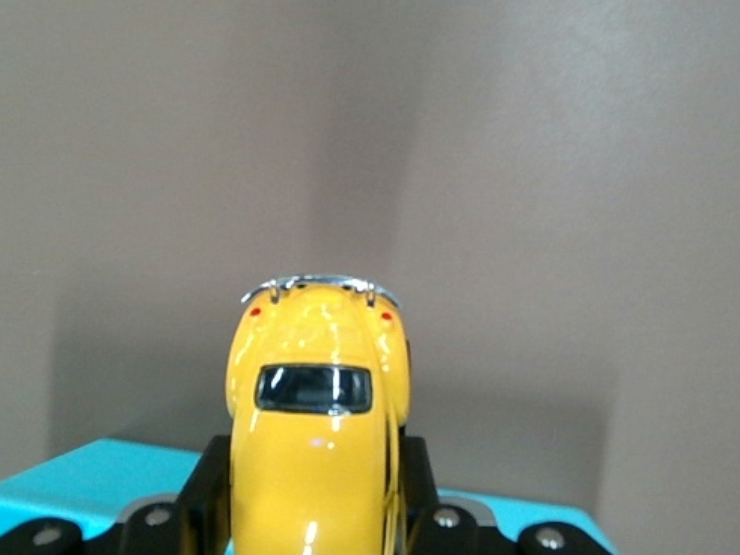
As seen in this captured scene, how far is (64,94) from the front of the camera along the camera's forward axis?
34.1cm

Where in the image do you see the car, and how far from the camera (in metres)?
(314,453), 0.131 metres

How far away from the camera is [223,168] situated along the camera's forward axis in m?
0.332

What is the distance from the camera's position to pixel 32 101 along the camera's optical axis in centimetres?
34.4

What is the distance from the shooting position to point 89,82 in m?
0.338

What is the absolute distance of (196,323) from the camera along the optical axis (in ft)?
1.121

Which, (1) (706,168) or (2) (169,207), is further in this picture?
(2) (169,207)

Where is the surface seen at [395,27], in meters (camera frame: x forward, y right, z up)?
(0.315, 0.014, 0.137)

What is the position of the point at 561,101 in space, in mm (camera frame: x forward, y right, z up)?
(308, 101, 93)

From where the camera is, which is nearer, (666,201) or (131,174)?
(666,201)

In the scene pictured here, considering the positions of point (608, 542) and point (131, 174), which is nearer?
point (608, 542)

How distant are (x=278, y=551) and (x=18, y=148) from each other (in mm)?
323

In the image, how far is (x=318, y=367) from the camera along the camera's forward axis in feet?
0.442

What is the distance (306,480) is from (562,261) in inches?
8.84

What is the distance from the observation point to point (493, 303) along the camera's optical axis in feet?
1.050

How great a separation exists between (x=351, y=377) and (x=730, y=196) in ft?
0.857

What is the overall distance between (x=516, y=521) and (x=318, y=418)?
218mm

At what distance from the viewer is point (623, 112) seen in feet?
0.998
